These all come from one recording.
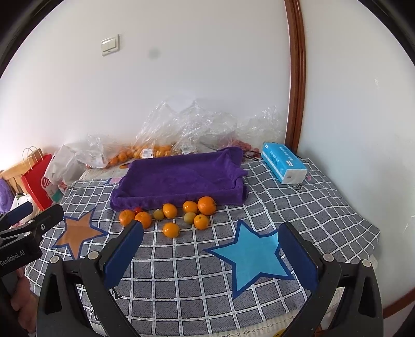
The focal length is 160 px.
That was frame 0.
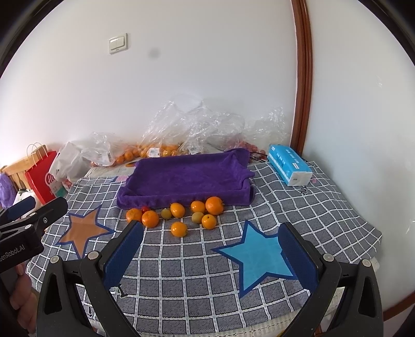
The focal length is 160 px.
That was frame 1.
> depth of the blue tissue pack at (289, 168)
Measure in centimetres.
about 41.9 centimeters
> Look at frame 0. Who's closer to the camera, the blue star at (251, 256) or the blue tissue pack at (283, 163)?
the blue star
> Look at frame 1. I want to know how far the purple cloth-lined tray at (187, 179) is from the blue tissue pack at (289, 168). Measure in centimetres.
about 30.5 centimeters
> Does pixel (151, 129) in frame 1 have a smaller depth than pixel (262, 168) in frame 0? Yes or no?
no
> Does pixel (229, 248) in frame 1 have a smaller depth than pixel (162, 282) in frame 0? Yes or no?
no
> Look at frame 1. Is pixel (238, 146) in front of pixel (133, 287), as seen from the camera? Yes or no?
no
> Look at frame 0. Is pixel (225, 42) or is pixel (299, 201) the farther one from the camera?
pixel (225, 42)
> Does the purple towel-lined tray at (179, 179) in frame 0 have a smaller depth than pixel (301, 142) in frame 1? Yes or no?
yes
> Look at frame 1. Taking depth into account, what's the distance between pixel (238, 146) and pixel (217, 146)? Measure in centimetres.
about 8.0 centimeters
